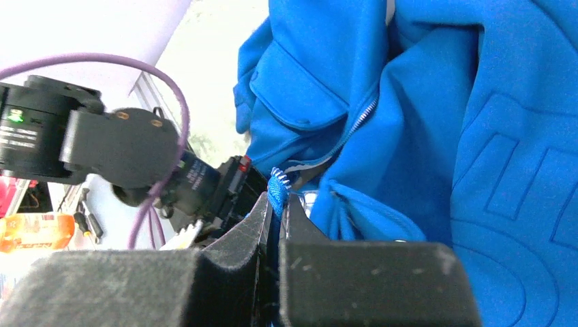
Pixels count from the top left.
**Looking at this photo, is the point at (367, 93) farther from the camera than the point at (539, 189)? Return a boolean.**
True

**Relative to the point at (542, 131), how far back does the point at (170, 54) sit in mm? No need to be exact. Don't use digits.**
Four hundred sixty-two millimetres

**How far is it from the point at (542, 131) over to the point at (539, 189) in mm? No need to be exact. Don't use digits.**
Forty-three millimetres

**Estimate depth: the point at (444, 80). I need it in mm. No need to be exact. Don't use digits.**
Two hundred fifty-two millimetres

